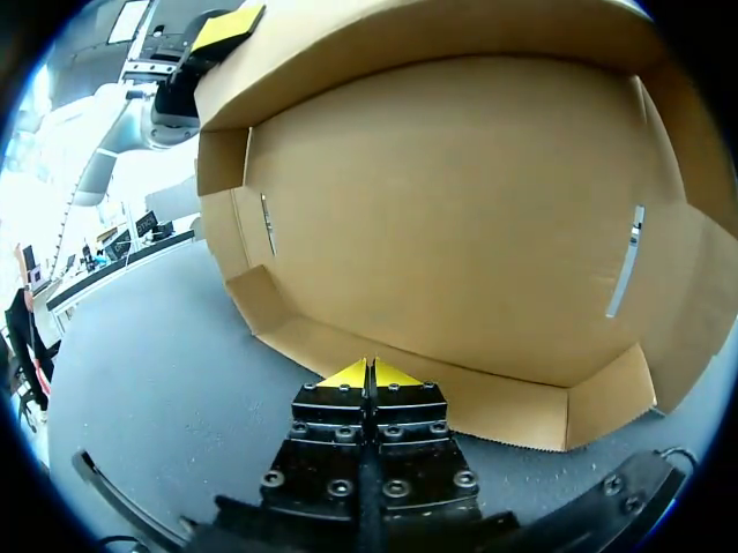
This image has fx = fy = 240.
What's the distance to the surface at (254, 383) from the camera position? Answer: About 4.3 inches
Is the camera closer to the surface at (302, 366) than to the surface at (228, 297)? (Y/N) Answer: Y
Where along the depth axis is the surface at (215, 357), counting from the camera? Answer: About 5.1 inches
